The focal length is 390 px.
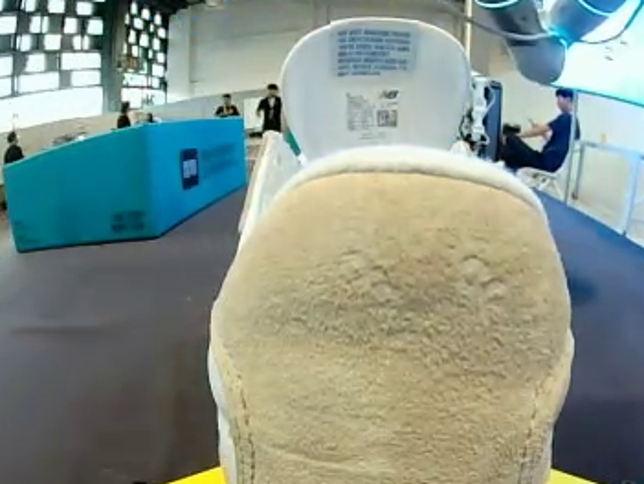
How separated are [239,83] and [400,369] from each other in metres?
6.76

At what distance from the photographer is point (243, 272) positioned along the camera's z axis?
0.06 metres

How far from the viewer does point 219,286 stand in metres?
0.30

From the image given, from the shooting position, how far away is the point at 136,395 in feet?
0.58

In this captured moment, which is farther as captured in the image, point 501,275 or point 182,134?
point 182,134

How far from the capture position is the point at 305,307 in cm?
5.6

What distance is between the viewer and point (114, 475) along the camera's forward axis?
4.91 inches

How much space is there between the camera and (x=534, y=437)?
0.05m

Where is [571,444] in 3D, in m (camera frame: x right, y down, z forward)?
(0.107, 0.085, 0.125)

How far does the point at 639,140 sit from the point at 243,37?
5.83m

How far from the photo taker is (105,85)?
17.411 ft

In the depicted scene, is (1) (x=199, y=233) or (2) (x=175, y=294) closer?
(2) (x=175, y=294)

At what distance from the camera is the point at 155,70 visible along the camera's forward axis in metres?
6.03

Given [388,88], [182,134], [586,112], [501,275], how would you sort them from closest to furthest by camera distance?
1. [501,275]
2. [388,88]
3. [182,134]
4. [586,112]

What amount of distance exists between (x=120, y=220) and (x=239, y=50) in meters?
6.47

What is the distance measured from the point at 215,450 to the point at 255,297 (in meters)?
0.12

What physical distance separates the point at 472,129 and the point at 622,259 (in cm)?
398.1

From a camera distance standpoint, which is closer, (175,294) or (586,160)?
(175,294)

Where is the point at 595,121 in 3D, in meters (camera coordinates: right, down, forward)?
(2.654, -1.386, 3.111)

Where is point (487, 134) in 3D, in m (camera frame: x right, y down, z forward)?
(1.705, -1.222, 3.813)

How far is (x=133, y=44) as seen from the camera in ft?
18.04

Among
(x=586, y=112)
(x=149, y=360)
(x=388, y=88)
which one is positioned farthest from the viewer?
(x=586, y=112)

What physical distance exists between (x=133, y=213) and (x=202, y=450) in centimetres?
37.5
